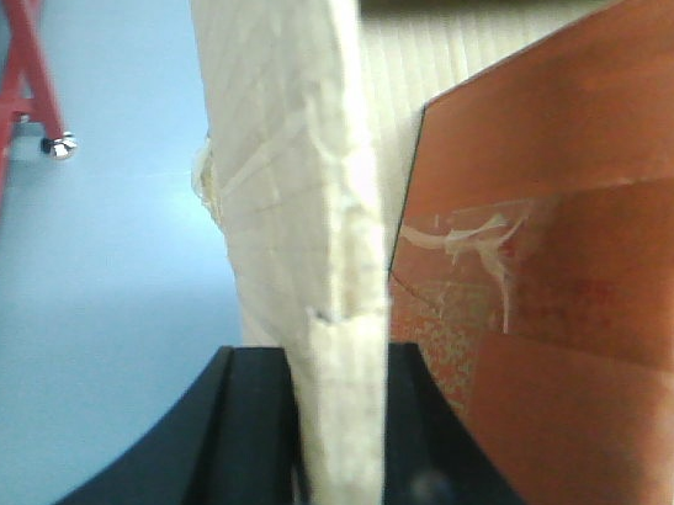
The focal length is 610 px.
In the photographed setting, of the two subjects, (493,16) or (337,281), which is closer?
(337,281)

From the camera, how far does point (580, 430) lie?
16.8 centimetres

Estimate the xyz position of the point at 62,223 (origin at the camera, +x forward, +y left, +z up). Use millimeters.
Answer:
(1012, 465, 49)

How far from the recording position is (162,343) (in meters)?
1.03

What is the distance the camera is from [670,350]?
14.4cm

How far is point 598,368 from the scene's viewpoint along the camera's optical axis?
6.49 inches

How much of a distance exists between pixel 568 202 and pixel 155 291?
92.6 centimetres

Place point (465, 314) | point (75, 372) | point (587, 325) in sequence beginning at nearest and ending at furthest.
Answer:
point (587, 325), point (465, 314), point (75, 372)

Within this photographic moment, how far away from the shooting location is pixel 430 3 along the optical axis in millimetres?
283

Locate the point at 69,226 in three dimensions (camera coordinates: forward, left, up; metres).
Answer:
(1.013, 0.453, 0.045)

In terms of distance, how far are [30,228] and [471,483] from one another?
3.546ft

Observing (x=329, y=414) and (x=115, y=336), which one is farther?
(x=115, y=336)

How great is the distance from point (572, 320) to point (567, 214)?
32 mm

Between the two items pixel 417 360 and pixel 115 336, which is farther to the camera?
pixel 115 336

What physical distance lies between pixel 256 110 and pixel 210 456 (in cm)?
6.8

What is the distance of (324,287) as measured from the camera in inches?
3.43

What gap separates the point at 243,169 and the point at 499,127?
126mm

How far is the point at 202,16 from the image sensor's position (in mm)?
174

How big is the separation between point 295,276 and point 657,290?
95 millimetres

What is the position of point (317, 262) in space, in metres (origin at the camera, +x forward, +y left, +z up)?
(0.091, 0.003, -0.002)

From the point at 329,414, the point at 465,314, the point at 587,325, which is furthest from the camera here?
the point at 465,314

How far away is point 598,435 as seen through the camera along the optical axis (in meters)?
0.16

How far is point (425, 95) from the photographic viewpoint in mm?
278
